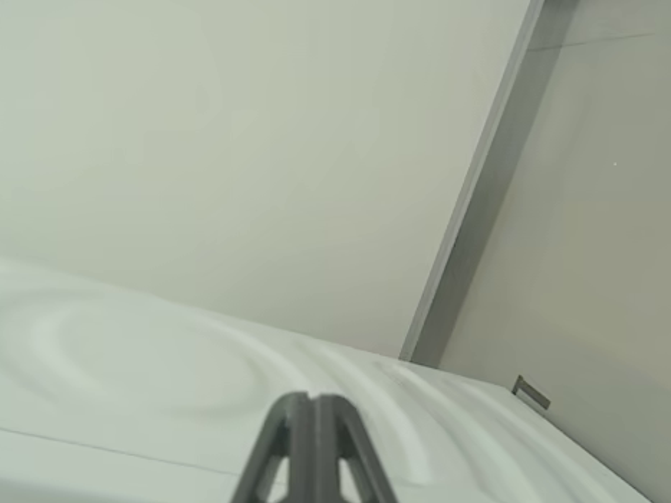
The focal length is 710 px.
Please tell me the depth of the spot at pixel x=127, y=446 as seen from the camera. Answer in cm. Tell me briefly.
Roughly 37.2 centimetres.
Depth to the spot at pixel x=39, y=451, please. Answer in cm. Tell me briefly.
Roughly 33.6 centimetres.
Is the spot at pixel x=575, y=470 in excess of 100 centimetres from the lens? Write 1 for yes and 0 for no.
0
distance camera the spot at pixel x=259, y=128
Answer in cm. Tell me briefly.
Depth: 88.4 centimetres.
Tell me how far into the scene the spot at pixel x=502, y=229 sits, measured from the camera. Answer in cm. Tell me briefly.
98.6 centimetres, roughly.
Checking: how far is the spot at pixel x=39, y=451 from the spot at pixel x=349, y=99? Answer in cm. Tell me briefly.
65.7 centimetres or so.
